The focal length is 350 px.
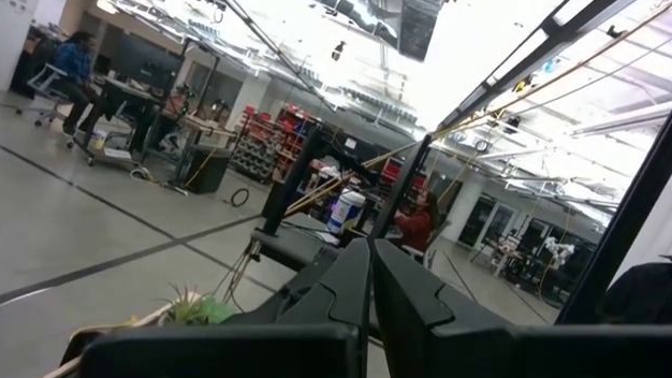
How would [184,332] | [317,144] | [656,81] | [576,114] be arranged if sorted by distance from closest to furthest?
[184,332], [317,144], [656,81], [576,114]

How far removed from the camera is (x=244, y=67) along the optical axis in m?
4.84

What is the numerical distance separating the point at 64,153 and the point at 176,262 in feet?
6.82

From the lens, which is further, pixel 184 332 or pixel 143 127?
pixel 143 127

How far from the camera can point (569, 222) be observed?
426.9 centimetres

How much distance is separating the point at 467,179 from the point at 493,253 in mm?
1028

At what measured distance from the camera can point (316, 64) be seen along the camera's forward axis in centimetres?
470.6

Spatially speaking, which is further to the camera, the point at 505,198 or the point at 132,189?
the point at 505,198

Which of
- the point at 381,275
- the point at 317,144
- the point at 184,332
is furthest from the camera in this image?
the point at 317,144

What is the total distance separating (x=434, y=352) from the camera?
2.17 inches

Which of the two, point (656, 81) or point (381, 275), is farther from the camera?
point (656, 81)

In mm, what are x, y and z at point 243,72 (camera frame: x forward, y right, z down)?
(4855, -1289, -1618)

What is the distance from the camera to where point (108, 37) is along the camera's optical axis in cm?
411.2

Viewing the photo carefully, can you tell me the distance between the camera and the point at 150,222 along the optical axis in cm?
284.8

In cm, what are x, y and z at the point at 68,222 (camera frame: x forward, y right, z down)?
(234.0, -180.7, 22.9)

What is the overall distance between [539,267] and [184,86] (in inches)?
199.21

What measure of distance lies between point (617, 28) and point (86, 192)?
4.29 metres

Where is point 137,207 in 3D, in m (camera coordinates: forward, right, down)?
(3.007, -1.713, 0.163)

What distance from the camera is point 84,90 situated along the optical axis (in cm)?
366.0

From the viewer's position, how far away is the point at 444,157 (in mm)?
4652

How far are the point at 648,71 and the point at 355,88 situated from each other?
2979 mm

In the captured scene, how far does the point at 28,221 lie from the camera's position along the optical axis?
216.8 centimetres

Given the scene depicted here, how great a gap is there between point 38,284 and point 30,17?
152.72 inches
